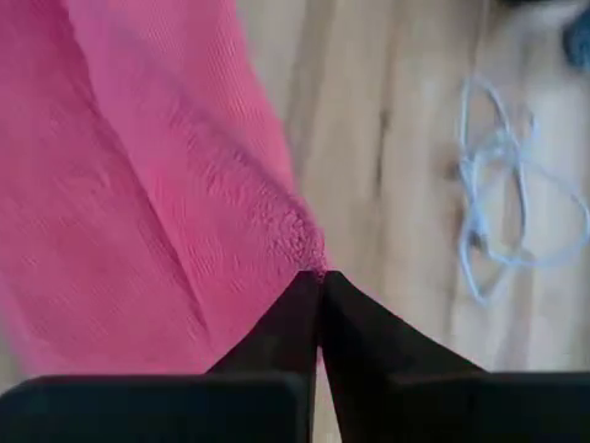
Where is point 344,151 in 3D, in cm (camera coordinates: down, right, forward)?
(-4.2, 3.0, 24.3)

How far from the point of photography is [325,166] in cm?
23.5

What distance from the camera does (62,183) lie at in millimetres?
164

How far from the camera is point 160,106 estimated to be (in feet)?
0.573

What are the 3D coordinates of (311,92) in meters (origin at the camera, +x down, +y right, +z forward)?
(-0.076, 0.010, 0.236)

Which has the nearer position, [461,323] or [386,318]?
[386,318]

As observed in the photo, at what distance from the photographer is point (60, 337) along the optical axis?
15.9 cm

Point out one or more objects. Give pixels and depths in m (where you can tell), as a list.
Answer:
- coiled white cable (507, 196)
- cloth (138, 185): 0.175 m

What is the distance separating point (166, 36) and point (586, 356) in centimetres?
40.8

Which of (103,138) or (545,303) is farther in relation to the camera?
(545,303)

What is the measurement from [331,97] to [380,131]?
4.0 centimetres

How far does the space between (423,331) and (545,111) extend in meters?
0.233

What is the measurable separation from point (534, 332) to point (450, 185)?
0.141 metres

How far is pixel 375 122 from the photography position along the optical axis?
258 mm

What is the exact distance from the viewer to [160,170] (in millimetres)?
174

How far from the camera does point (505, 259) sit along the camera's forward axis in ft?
1.008

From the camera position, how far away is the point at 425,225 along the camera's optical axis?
10.65 inches

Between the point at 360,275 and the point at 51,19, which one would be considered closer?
the point at 51,19
